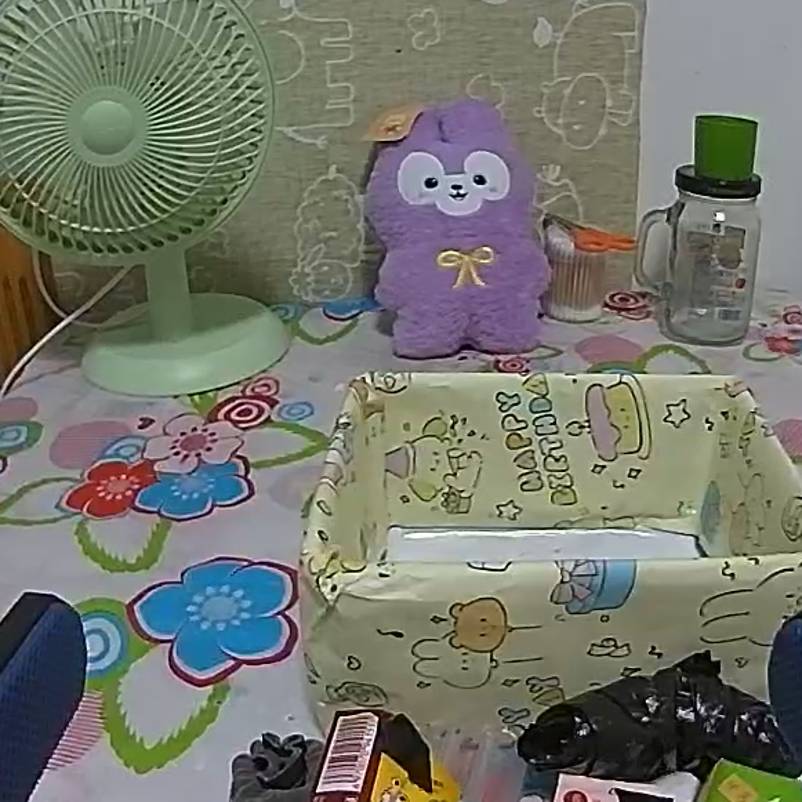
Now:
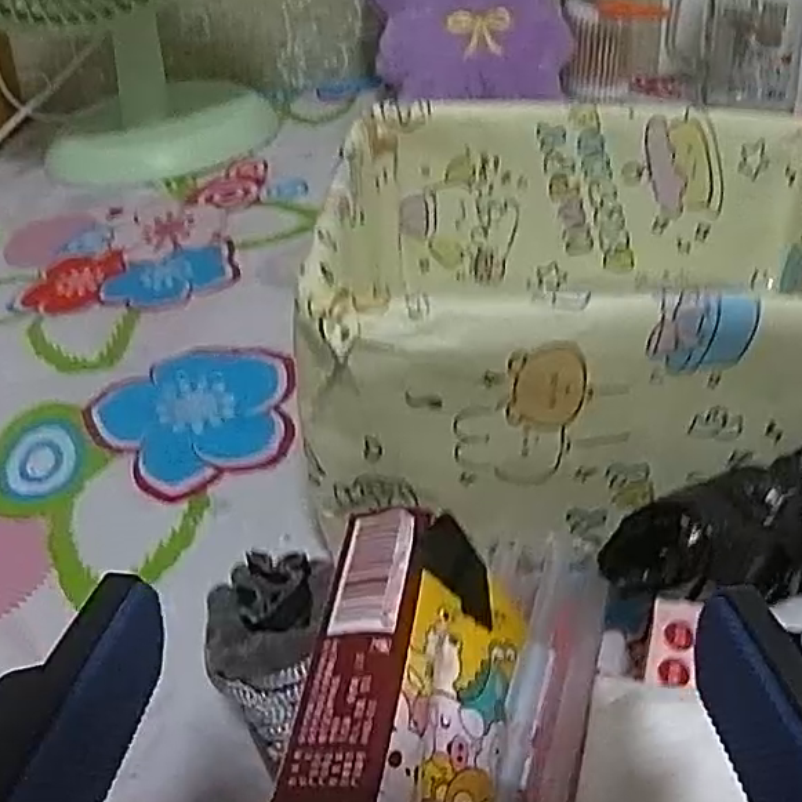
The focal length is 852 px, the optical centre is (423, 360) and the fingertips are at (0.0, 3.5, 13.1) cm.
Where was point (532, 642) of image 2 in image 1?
[465, 801]
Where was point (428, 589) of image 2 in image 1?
[385, 765]
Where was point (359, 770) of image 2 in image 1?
out of view
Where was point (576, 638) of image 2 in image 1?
[500, 799]
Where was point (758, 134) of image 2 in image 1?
[682, 392]
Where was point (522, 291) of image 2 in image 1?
[479, 532]
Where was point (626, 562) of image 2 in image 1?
[535, 747]
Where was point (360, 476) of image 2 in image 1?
[345, 681]
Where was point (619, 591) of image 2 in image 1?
[532, 767]
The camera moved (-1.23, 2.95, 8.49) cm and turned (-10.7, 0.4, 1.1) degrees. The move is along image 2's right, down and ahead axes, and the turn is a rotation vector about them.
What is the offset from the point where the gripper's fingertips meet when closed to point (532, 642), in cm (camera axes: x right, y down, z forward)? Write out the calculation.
Same point in image 1: (465, 801)
Lens distortion: large, but it mostly cancels out here
With the camera's turn undone = (465, 801) rotated by (10.7, -0.4, -1.1) degrees = (463, 614)
Shift in x = 463 − 532 = -69 px
Pixels from centre = 463 − 423 = 40 px
Depth = (focal length × move right − pixels from centre × move ahead) ÷ shift = (852 × (-1.23) − 40 × 8.49) ÷ (-69) = (-1047.96 − 339.6) ÷ (-69) = -1387.56 ÷ (-69) = 20.1 cm
Right of the camera ≈ 2.7 cm
Down from the camera ≈ 7.0 cm
From the fingertips = (right, down, depth) − fingertips = (2.7, 7.0, 20.1) − (0.0, 3.5, 13.1) = (2.7, 3.5, 7.0) cm
Is that point where the fingertips would close? no
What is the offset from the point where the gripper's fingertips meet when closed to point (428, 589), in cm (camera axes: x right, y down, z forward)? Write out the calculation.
Same point in image 1: (385, 765)
Lens distortion: too large to triangulate
Depth by eye ≈ 16.7 cm
Right of the camera = (x − centre x) × depth ÷ focal length = (428 − 423) × 16.7 ÷ 852 = 0.1 cm
Down from the camera = (y − centre y) × depth ÷ focal length = (589 − 360) × 16.7 ÷ 852 = 4.5 cm
From the fingertips = (right, down, depth) − fingertips = (0.1, 4.5, 16.7) − (0.0, 3.5, 13.1) = (0.1, 1.0, 3.6) cm
Is that point where the fingertips would close? no
